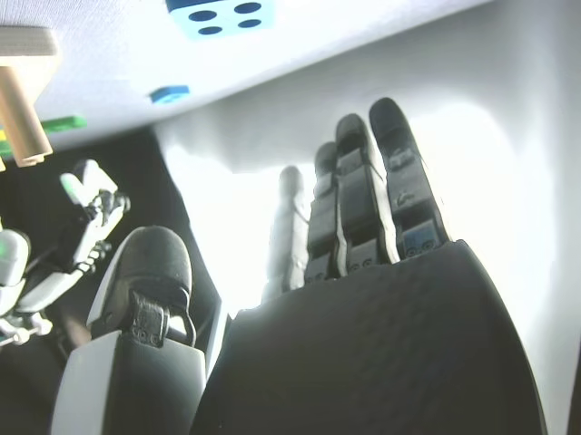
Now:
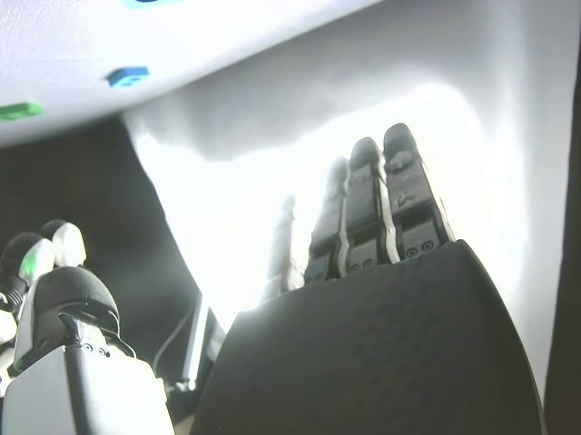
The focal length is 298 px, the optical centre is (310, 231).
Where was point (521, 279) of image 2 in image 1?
[546, 297]
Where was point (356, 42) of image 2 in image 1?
[384, 62]
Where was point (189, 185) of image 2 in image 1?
[215, 194]
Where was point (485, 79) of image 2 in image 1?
[512, 99]
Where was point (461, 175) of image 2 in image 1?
[487, 191]
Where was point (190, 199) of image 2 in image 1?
[215, 208]
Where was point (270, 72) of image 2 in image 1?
[299, 90]
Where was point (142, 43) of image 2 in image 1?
[189, 65]
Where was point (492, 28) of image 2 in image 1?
[520, 51]
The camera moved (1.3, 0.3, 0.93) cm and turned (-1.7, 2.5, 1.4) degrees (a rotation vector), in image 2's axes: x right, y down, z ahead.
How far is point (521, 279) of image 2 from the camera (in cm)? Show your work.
Match in image 1: (546, 297)
Lens distortion: small
Corrected for the turn = (546, 297) rotated by (1.7, -2.5, -1.4) degrees = (526, 280)
Parallax in x = 526 - 521 = 5 px, too small to triangulate
Depth ≈ 31.5 cm
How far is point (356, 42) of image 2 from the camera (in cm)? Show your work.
Match in image 1: (384, 62)
Lens distortion: small
Corrected for the turn = (384, 62) rotated by (1.7, -2.5, -1.4) degrees = (367, 50)
Parallax in x = 367 - 356 = 11 px
Pixels from centre = 367 - 310 = 57 px
Depth = (focal length * move right - pixels from centre * move ahead) / parallax = (298 * 1.3 - 57 * 0.93) / 11 = (387.4 - 53.01) / 11 = 334.39 / 11 = 30.4 cm
